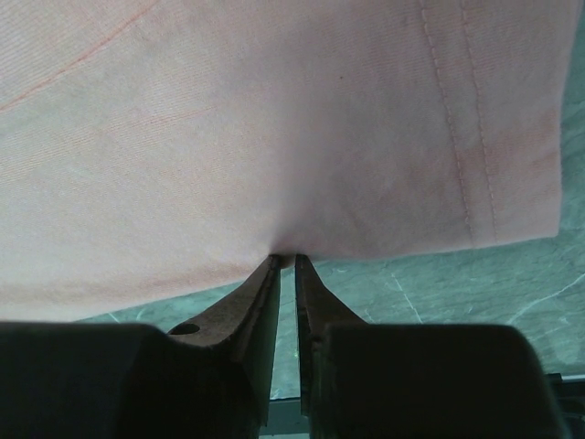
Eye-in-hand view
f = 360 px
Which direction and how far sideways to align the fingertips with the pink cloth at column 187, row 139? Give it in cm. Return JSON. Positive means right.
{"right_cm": -2.7}
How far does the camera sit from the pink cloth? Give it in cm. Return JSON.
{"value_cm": 10.5}
